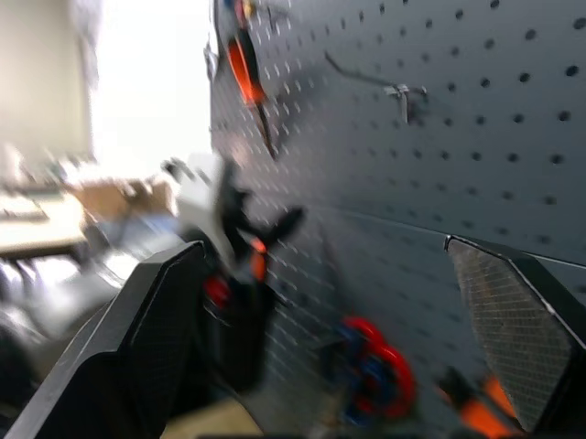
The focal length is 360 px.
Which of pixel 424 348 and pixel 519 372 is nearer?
pixel 519 372

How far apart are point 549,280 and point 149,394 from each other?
0.09 meters

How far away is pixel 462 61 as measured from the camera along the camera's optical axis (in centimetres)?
24.8

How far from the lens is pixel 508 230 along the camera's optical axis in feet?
0.80

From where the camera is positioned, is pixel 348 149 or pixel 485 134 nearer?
pixel 485 134

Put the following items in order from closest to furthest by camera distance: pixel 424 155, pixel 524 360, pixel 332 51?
pixel 524 360 → pixel 424 155 → pixel 332 51

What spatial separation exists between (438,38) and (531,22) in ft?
0.20

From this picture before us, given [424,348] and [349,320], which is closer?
[424,348]

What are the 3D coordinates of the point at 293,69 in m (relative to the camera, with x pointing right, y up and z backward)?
(0.005, 0.173, -0.408)

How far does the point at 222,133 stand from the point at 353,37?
12.66 inches

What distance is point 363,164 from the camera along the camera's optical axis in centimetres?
34.2

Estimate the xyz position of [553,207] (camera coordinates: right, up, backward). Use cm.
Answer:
(16.4, 0.8, -21.9)

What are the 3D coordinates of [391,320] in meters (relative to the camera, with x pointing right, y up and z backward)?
(0.098, -0.096, -0.343)

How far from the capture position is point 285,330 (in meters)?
0.51

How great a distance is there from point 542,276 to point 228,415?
0.67 meters

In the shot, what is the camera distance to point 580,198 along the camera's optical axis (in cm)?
20.8

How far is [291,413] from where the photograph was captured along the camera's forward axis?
0.52 metres

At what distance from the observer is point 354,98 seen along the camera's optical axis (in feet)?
1.10

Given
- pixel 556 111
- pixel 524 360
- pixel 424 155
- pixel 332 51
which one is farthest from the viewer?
pixel 332 51

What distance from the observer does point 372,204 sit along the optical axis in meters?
0.34

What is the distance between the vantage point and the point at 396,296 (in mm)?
335

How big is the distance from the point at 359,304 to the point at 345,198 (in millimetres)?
112
